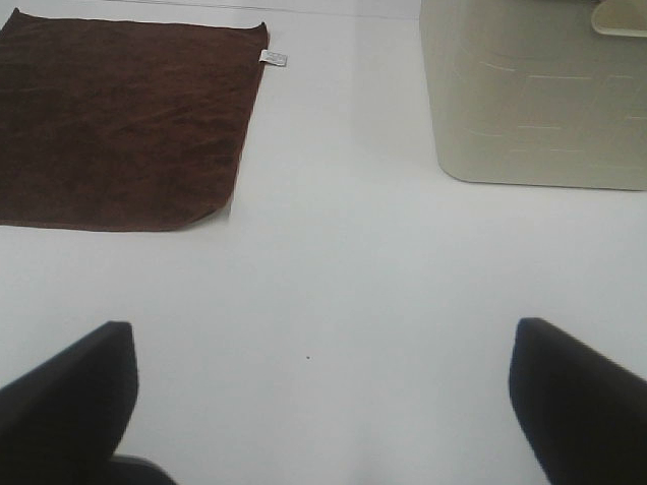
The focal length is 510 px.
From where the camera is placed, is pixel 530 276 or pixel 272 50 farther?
pixel 272 50

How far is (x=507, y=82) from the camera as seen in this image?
1.300ft

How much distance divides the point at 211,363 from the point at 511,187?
32.2cm

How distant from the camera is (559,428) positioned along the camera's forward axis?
102mm

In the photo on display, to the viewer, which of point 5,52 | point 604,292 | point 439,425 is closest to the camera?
point 439,425

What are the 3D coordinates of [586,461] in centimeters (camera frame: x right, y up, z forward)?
(4.7, -3.9, 9.3)

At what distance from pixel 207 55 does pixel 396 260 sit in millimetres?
356

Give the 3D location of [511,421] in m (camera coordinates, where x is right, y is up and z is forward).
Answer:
(0.129, -0.123, 0.359)

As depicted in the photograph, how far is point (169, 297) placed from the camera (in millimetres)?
408

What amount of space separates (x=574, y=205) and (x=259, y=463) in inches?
14.16

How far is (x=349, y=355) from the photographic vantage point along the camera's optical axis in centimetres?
38.4

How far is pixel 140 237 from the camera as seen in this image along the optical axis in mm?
442

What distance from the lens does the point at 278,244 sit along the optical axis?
1.454 ft

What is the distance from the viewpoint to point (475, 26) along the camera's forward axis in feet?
1.256

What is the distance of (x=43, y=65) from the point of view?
579 mm

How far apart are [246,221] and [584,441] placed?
38.5cm

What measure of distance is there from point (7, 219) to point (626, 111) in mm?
526

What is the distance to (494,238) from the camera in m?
0.455

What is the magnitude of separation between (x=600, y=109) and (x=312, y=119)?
0.272 metres

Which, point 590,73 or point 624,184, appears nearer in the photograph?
point 590,73

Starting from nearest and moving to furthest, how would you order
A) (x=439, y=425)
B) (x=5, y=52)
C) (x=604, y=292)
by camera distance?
(x=439, y=425), (x=604, y=292), (x=5, y=52)

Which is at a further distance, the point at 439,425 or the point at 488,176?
the point at 488,176

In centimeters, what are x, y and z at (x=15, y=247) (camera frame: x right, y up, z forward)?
(-25.8, -0.4, 43.2)
